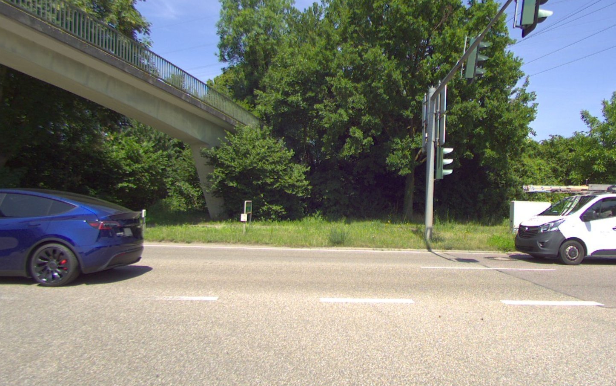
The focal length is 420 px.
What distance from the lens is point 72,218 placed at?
744cm

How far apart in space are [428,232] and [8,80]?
2004cm

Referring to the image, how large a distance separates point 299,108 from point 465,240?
37.3 feet

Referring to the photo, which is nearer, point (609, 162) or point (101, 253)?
point (101, 253)

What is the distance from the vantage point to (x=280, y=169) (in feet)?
73.8

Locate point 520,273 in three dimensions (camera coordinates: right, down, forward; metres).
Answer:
(4.65, 1.69, 8.95)

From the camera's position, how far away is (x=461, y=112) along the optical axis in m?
20.2

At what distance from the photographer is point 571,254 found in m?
10.8

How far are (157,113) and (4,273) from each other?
1211 centimetres

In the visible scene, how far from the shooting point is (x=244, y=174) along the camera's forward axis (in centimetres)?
2226

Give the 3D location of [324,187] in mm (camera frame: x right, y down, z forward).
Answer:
(983, -270, 24119)

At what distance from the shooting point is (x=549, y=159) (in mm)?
27639

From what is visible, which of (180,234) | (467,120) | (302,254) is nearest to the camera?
(302,254)

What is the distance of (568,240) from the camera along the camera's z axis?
10867mm

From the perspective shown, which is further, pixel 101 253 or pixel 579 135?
pixel 579 135

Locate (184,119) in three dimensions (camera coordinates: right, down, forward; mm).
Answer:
(-5795, -3329, 20481)

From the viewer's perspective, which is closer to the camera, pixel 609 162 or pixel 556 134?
pixel 609 162

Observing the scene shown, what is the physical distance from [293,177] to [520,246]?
1250 centimetres

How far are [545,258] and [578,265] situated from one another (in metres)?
1.45

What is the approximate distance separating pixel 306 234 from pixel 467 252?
5.47 metres

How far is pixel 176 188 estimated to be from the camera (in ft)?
98.4

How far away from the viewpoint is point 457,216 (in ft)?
85.2

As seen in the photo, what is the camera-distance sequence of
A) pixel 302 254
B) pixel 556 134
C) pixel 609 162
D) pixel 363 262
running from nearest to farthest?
pixel 363 262 < pixel 302 254 < pixel 609 162 < pixel 556 134
